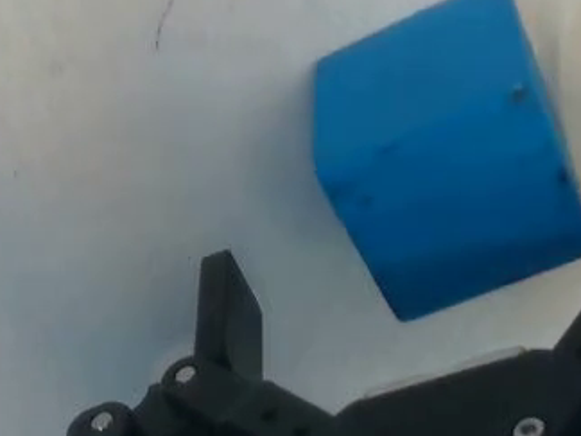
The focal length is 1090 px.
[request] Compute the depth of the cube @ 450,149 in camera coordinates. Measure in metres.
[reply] Looks like 0.230 m.
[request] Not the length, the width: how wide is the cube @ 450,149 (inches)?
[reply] About 2.0 in, judging by the image.
